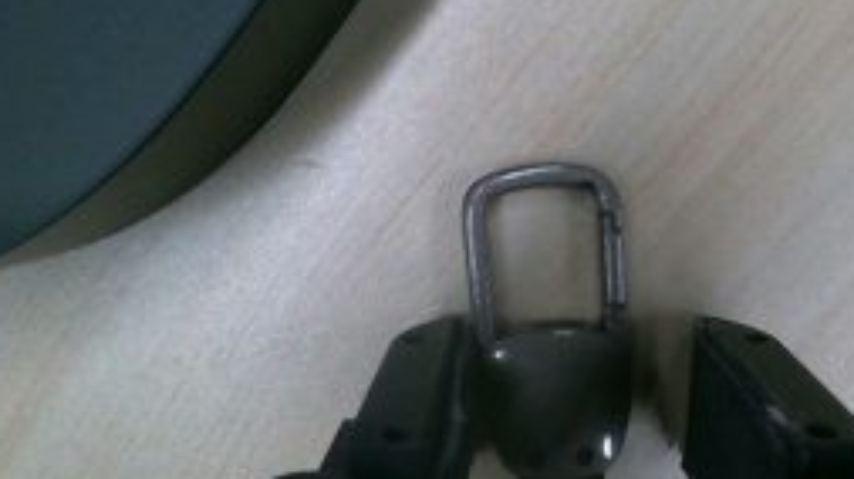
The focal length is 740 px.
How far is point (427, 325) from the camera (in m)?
0.102
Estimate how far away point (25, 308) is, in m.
0.105
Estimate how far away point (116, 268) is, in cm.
10.4
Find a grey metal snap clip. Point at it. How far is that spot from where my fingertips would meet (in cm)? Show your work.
Where the fingertips would meet: pixel (572, 379), depth ~ 11.4 cm
Grey metal snap clip: pixel (555, 365), depth ~ 8.7 cm
Ahead = object depth - fingertip depth = 8.7 - 11.4 = -2.7 cm
Right of the fingertips ~ -0.4 cm
Down from the fingertips ~ -0.3 cm
Straight-line distance = sqrt(ahead**2 + right**2 + down**2) = sqrt((-2.7)**2 + (-0.4)**2 + (-0.3)**2) = 2.7 cm
